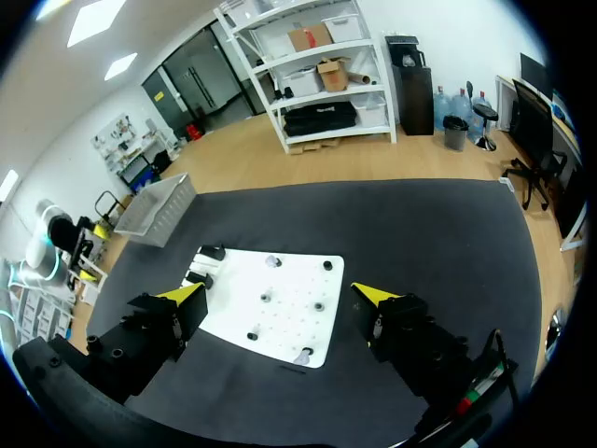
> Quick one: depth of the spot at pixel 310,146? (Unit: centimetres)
198.8 cm
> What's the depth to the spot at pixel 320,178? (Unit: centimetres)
163.3 cm
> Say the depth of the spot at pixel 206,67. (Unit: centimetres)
291.0 cm
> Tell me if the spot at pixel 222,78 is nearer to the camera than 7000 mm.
yep
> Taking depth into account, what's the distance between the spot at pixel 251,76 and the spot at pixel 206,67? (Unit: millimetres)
2600 mm
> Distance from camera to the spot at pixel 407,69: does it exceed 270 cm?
nope
